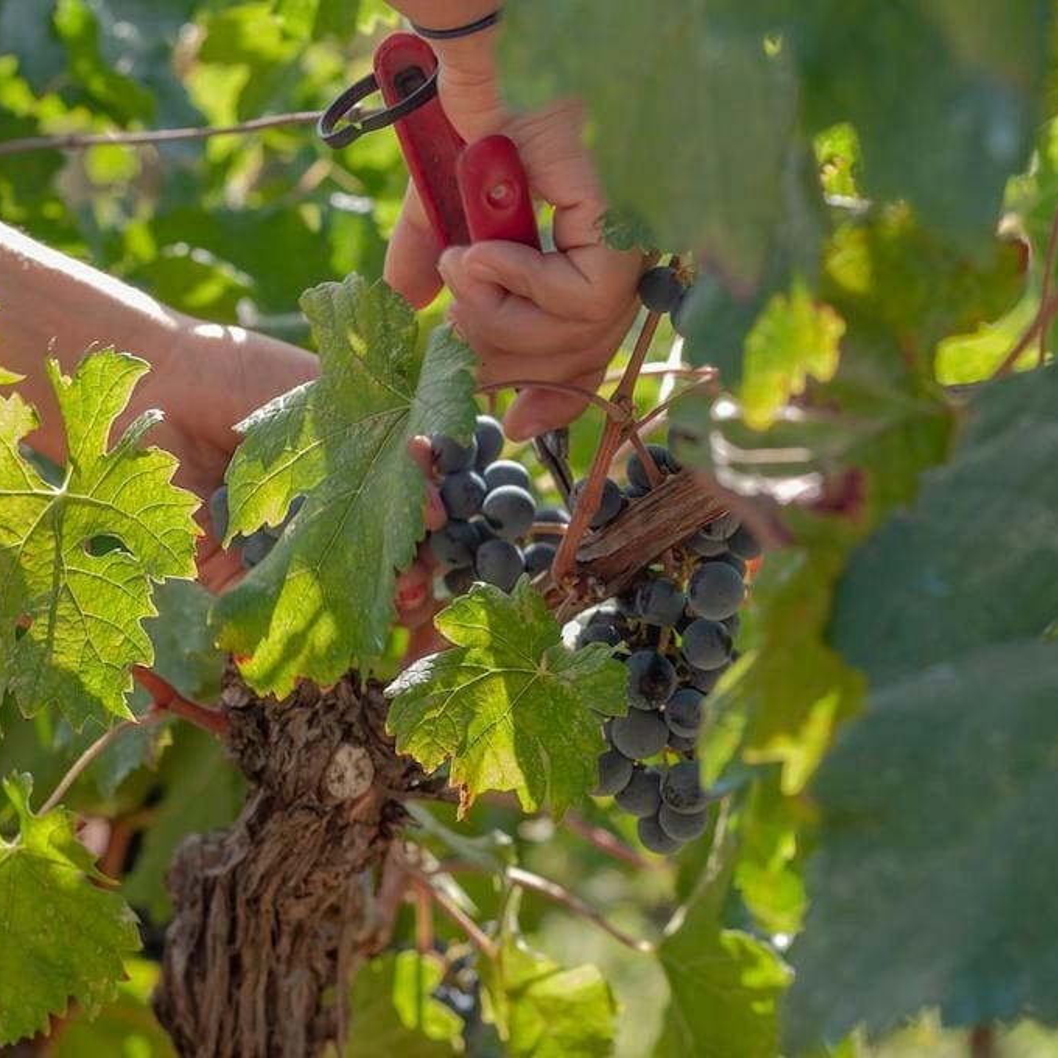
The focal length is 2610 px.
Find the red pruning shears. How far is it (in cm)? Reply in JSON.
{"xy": [447, 171], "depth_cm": 88.0}
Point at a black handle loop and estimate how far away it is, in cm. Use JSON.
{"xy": [366, 122], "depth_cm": 87.0}
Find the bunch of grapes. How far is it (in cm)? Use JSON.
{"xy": [629, 623], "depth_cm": 86.8}
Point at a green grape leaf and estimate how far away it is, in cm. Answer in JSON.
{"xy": [993, 719], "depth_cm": 56.0}
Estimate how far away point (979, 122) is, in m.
0.553
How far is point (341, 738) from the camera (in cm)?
88.7
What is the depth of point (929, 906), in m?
0.563
